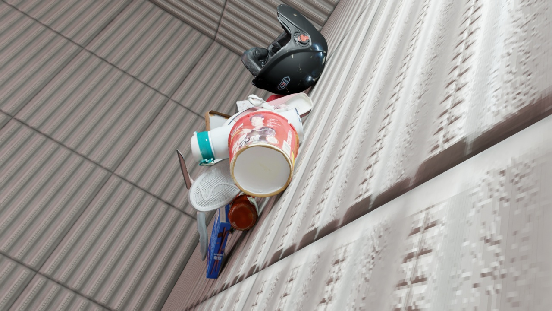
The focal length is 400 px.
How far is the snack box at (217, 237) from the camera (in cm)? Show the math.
Edge pixels: (227, 205), (210, 278)
True size across the line of sight ≈ 17.0 cm
Apparent size = √((227 - 210)² + (278 - 205)²) = 75 px
Distance from the camera = focal length × true size / apparent size = 400 × 17.0 / 75 = 90.7 cm
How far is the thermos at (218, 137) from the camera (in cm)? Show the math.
Edge pixels: (191, 150), (302, 123)
True size across the line of sight ≈ 22.9 cm
Apparent size = √((302 - 191)² + (150 - 123)²) = 114 px
Distance from the camera = focal length × true size / apparent size = 400 × 22.9 / 114 = 80.4 cm
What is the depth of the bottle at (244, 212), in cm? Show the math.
Edge pixels: (242, 194), (242, 231)
True size across the line of sight ≈ 8.2 cm
Apparent size = 231 - 194 = 37 px
Distance from the camera = focal length × true size / apparent size = 400 × 8.2 / 37 = 88.6 cm
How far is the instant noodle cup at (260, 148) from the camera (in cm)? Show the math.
Edge pixels: (263, 110), (263, 197)
True size across the line of sight ≈ 15.7 cm
Apparent size = 197 - 110 = 87 px
Distance from the camera = focal length × true size / apparent size = 400 × 15.7 / 87 = 72.2 cm
